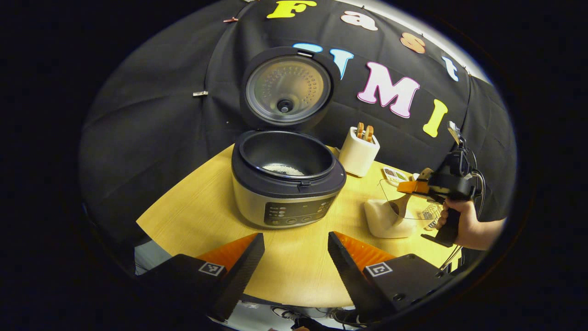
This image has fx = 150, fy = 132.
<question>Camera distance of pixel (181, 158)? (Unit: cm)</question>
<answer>69.6</answer>
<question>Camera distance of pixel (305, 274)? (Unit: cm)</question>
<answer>21.4</answer>
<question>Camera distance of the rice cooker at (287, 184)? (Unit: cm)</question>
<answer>22.8</answer>
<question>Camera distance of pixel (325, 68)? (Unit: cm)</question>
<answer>25.0</answer>
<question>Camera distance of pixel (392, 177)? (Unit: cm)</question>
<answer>59.7</answer>
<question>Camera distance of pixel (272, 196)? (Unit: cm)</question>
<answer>21.0</answer>
